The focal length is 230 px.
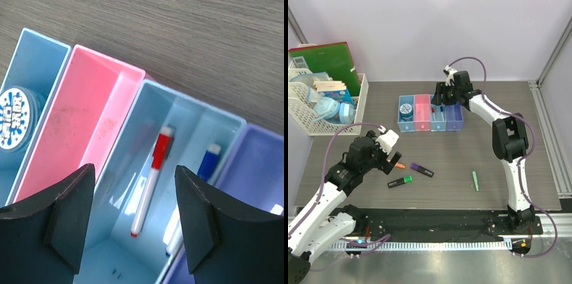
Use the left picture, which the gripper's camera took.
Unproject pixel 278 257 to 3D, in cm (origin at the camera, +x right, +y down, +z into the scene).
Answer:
(2.7, 2.3, 4.6)

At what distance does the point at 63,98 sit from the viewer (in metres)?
0.204

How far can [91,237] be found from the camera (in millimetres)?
208

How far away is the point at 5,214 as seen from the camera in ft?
0.213

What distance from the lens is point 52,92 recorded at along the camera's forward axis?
7.69 inches

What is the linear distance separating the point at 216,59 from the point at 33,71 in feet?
0.616

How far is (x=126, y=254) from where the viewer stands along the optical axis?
233 millimetres

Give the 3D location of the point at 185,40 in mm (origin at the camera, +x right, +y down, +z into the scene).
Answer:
(43, -100, 227)

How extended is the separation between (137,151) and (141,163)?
0.026 metres

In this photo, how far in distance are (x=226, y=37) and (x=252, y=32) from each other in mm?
22

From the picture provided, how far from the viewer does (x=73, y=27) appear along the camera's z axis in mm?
288

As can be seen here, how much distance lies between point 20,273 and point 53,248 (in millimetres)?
15

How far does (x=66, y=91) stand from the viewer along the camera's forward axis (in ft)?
0.668

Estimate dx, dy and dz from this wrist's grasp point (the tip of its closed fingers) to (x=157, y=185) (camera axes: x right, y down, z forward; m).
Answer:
(0.020, 0.024, 0.077)

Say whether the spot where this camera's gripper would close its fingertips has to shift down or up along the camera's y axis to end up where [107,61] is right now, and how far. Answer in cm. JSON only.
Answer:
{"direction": "up", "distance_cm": 8.3}

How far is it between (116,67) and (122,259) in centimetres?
18.1

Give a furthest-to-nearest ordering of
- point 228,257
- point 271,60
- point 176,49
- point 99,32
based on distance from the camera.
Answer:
1. point 99,32
2. point 176,49
3. point 271,60
4. point 228,257

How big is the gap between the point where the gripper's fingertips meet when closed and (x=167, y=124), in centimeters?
8.8

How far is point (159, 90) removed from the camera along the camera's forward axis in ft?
0.552

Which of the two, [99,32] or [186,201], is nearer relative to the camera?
[186,201]

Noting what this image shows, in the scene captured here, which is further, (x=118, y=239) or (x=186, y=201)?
(x=118, y=239)

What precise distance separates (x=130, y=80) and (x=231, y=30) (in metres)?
0.107

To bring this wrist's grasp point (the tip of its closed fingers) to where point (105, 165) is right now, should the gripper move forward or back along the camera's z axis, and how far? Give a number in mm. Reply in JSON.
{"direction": "forward", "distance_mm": 22}

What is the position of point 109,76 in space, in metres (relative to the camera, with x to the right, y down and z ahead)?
(-0.034, -0.068, 0.242)

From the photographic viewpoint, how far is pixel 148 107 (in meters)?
0.183

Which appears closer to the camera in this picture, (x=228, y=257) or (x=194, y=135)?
(x=228, y=257)

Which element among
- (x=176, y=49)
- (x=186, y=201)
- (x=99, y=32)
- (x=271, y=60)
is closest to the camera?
(x=186, y=201)
